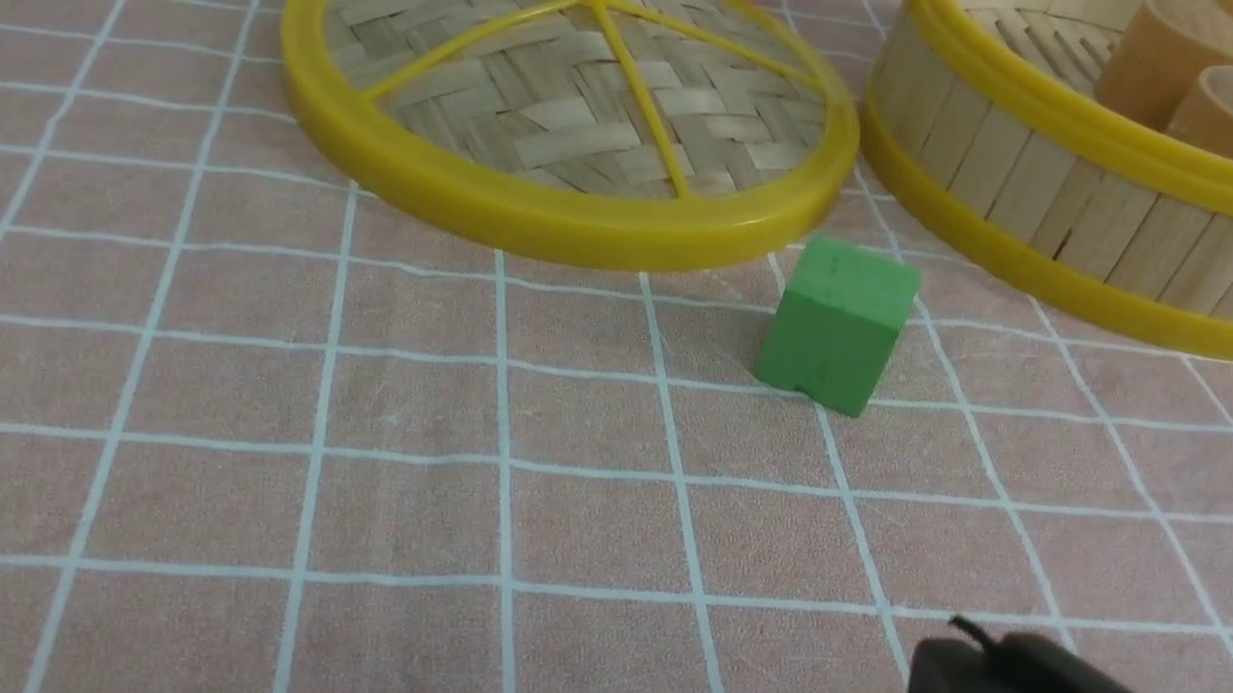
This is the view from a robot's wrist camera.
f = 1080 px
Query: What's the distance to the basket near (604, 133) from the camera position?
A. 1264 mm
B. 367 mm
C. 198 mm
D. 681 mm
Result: B. 367 mm
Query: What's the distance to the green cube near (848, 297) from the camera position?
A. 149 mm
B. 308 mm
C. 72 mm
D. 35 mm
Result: B. 308 mm
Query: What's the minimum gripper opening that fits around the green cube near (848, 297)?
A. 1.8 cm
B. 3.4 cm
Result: B. 3.4 cm
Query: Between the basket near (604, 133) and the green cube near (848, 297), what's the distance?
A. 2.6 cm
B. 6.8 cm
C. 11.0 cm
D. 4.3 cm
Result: C. 11.0 cm
